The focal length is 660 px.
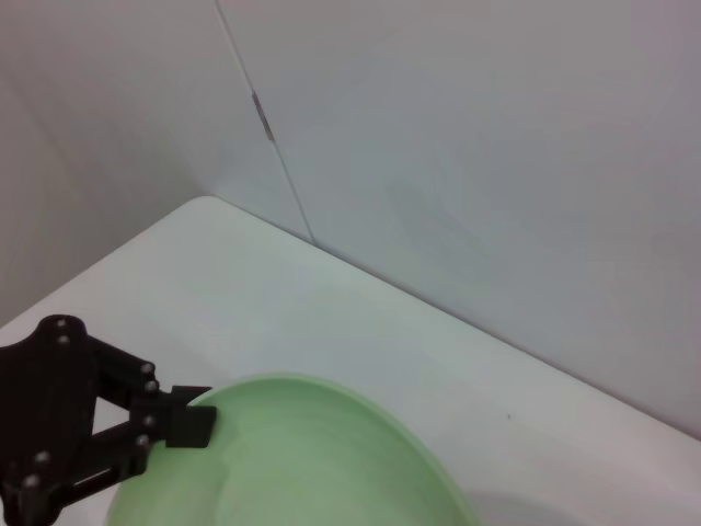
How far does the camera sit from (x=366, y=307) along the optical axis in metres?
0.568

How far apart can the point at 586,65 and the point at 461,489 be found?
0.264m

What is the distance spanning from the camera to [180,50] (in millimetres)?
585

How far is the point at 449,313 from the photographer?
54.0cm

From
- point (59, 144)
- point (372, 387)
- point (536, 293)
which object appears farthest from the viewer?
point (59, 144)

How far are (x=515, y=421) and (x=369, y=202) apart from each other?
193 millimetres

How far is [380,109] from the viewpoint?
423 millimetres

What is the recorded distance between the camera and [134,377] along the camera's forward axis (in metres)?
0.263

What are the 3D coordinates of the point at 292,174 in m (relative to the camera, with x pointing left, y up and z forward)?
(0.057, 0.079, 0.582)

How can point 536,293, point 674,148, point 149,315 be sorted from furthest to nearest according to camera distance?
point 149,315 → point 536,293 → point 674,148

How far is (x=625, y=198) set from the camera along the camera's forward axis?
324mm

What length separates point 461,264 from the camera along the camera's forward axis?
47.5 centimetres

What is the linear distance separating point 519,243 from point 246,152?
1.017 ft

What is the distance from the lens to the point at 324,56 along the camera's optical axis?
429 millimetres

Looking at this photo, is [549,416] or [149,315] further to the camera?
[149,315]

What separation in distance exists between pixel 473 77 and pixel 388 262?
0.782ft

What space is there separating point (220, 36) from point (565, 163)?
0.301 m

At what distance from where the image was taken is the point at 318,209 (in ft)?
1.941

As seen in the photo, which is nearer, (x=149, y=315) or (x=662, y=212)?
(x=662, y=212)

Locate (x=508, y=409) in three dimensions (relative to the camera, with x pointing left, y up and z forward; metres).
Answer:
(-0.103, -0.099, 0.455)

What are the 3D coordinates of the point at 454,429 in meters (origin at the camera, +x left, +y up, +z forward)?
(-0.065, -0.112, 0.454)

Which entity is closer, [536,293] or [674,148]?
[674,148]

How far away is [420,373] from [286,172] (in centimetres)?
21.8
